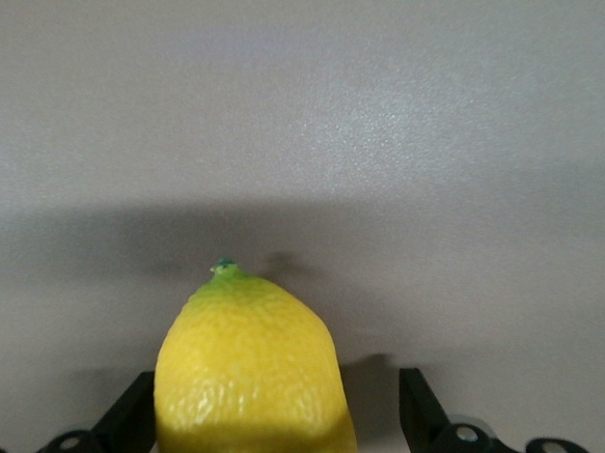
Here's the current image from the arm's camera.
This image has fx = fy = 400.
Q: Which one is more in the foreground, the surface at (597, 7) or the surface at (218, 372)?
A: the surface at (218, 372)
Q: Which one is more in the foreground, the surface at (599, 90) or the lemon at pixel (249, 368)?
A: the lemon at pixel (249, 368)
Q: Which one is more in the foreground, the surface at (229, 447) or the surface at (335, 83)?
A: the surface at (229, 447)
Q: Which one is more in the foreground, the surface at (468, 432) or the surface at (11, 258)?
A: the surface at (468, 432)
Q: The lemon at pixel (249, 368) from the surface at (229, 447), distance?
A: 2.0 cm
